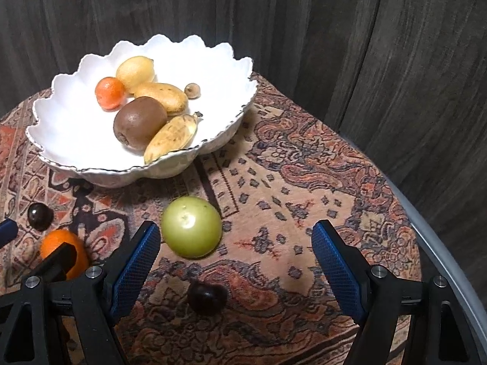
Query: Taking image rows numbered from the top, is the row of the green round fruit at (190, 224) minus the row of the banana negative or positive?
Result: Positive
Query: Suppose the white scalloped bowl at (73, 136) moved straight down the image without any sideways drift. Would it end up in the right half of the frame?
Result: No
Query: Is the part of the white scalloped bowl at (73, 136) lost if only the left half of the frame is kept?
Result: No
